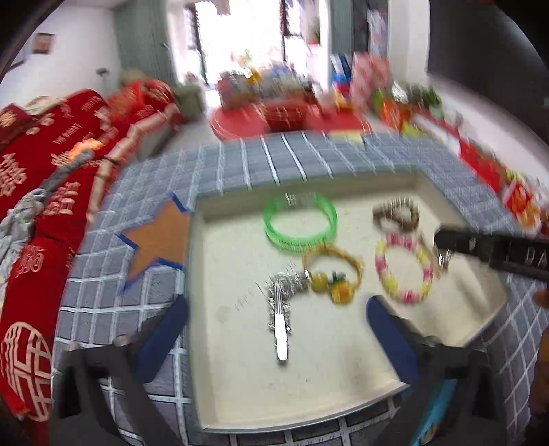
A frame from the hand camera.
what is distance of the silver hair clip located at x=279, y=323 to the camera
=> About 15.0 cm
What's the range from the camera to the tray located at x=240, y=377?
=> About 12.7 cm
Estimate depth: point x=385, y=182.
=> About 23.8 cm
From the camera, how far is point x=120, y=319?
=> About 15.6 cm
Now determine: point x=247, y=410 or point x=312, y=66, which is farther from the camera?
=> Point x=312, y=66
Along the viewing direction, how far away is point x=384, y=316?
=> About 8.5 cm
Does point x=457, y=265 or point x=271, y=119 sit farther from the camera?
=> Point x=271, y=119
